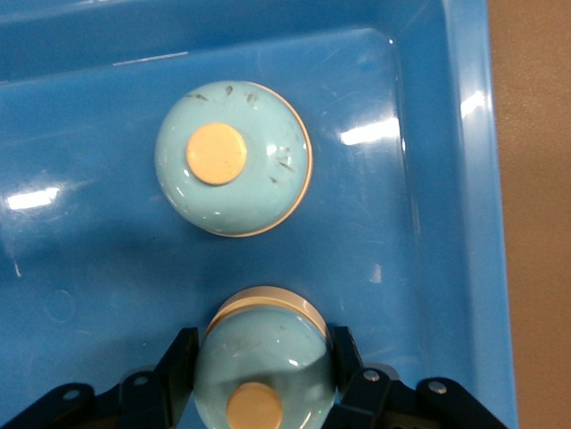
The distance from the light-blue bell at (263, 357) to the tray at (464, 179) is 3.8 in.
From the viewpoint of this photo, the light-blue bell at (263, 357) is 5.0 in away.
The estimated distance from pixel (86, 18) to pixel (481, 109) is 5.9 in.
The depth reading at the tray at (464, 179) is 4.8 in.
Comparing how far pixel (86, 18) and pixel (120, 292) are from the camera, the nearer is pixel (86, 18).
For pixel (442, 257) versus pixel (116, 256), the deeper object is pixel (116, 256).
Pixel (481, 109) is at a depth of 4.7 in.
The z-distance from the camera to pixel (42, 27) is 5.2 in.
